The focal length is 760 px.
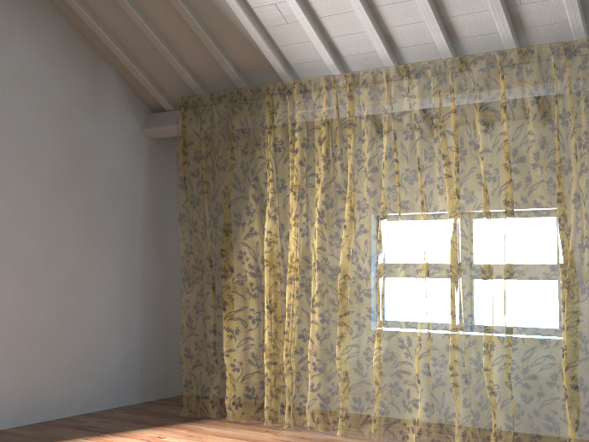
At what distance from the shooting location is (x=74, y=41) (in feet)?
19.5

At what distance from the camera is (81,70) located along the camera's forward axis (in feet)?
19.7

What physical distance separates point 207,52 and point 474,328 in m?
8.37

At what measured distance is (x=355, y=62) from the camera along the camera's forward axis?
18.3 ft

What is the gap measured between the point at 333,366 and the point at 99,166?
916cm

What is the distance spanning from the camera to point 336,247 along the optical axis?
48.3ft

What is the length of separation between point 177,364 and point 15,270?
6.72 feet

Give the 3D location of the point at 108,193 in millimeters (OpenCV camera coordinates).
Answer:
(-1543, -231, 6246)

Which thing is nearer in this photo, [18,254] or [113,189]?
[18,254]

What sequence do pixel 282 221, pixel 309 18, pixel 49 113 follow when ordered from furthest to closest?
pixel 282 221
pixel 49 113
pixel 309 18

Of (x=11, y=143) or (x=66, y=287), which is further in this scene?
(x=66, y=287)

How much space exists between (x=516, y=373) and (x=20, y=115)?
910cm

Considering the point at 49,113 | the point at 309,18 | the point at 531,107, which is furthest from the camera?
the point at 531,107

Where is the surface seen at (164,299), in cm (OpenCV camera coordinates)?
(-118, 70, 682)

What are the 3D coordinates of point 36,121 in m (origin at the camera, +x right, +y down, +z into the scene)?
(-1.93, -0.74, 5.60)

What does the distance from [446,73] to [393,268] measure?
11.9 ft

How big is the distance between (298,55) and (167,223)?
84.1 inches

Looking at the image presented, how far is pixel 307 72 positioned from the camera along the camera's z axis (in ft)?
19.0

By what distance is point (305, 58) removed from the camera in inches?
223

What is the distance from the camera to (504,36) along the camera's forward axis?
4901mm

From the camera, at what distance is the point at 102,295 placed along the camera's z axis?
6149mm

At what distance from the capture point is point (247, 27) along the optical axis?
540cm

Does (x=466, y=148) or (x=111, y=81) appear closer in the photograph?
(x=111, y=81)
